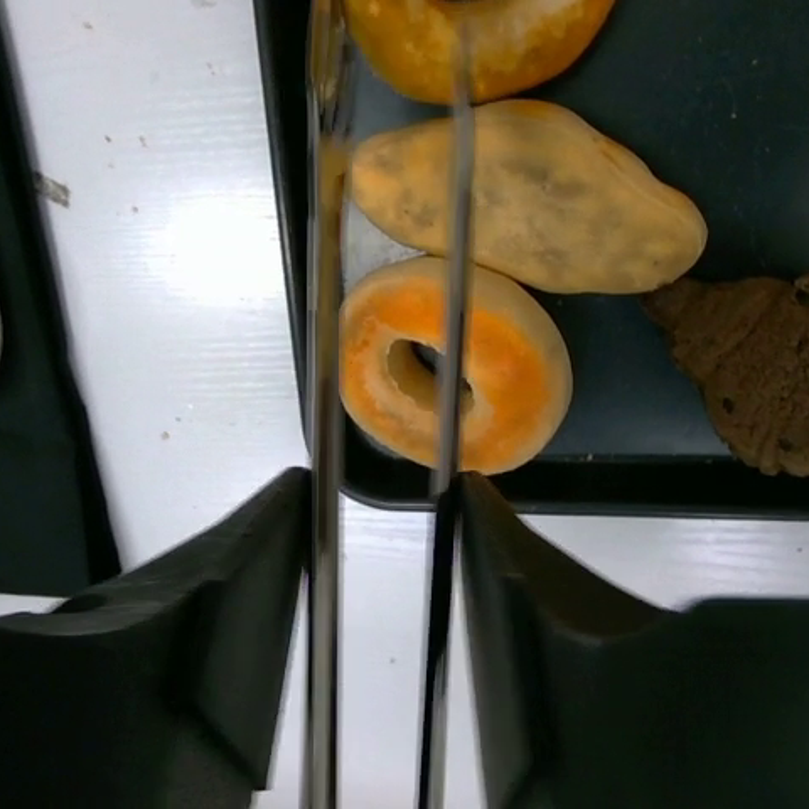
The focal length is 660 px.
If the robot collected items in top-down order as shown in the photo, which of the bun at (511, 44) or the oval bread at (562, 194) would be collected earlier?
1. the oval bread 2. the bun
2.
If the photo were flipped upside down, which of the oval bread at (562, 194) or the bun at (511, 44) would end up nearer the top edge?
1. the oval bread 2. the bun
1.
